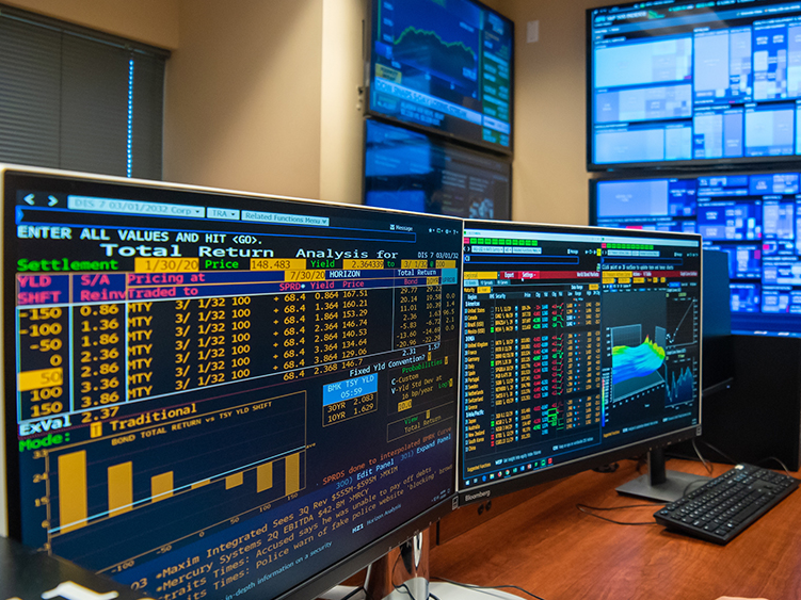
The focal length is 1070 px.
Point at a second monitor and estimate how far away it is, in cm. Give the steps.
Position in the image: (574, 350)
Endpoints: (467, 500), (659, 231)
Apparent size = √((659 - 467)² + (500 - 231)²) = 330 px
True size ≈ 48.4 cm
Distance = focal length · true size / apparent size = 1070 · 48.4 / 330 = 156.9 cm
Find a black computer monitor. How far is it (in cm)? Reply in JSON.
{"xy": [212, 382], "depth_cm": 94.5}
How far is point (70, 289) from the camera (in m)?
0.83
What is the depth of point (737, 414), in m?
2.29
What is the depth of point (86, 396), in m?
0.85
